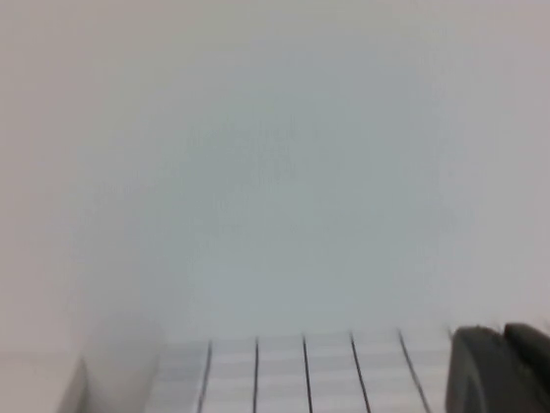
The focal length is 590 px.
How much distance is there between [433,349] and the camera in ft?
1.893

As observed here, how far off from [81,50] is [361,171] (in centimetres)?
25.8

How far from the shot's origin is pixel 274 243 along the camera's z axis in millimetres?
556

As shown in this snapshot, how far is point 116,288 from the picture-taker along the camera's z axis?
567 mm

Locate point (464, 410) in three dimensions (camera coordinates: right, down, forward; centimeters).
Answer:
(3.2, 3.5, 10.3)

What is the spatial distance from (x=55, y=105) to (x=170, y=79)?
100mm

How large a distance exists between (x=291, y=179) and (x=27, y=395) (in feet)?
0.993

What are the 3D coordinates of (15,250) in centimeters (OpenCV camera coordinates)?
(-24.2, 4.1, 55.3)

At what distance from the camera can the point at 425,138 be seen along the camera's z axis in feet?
1.726

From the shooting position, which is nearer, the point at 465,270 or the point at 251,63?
the point at 251,63

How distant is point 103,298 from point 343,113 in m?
0.285

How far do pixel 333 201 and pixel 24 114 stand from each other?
27.9 centimetres

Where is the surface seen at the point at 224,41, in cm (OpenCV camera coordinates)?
(-4.2, -13.5, 49.1)

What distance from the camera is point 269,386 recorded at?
53.0cm

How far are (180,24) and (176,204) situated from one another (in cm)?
15.6

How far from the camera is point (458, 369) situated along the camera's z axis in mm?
108

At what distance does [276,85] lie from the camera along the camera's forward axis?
505 millimetres

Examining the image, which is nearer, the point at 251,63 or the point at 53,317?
the point at 251,63

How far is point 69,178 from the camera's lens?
1.733 feet

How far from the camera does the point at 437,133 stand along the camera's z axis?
52.5 centimetres
